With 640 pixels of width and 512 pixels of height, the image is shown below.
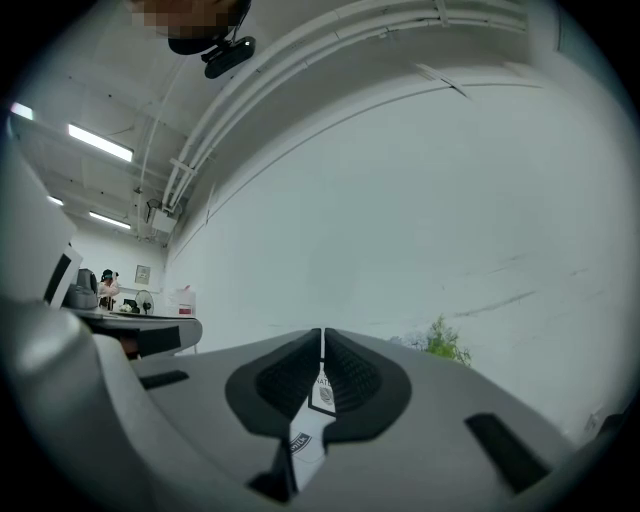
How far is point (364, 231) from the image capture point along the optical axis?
55.7cm

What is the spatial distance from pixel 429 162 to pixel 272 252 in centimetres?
84.6

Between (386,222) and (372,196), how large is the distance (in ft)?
0.433

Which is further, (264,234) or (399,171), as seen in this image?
(264,234)

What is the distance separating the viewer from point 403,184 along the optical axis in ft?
1.690

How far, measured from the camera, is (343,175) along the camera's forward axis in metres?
0.670

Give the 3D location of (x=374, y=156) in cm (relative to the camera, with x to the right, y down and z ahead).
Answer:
(23.8, -45.9, 60.7)

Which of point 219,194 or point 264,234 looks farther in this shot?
point 219,194

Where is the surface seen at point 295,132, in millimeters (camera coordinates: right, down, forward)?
(-226, -1012, 1030)

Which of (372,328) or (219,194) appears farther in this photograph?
(219,194)

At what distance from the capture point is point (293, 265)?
2.278ft

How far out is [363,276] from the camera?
20.51 inches

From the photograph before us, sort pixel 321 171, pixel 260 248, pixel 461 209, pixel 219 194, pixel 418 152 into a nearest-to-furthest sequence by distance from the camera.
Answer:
pixel 461 209, pixel 418 152, pixel 321 171, pixel 260 248, pixel 219 194

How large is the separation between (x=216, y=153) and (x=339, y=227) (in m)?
3.152

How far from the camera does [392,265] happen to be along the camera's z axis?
1.573 ft

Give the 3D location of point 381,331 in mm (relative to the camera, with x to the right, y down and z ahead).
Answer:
(190, 247, 443)

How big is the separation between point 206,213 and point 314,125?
168.2cm

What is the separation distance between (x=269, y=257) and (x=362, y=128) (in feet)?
2.927

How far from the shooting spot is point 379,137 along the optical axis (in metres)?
0.616

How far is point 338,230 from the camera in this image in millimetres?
616

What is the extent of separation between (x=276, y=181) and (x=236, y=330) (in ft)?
3.318

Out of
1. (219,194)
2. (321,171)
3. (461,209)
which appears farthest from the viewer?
(219,194)

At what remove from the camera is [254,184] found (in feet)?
3.638
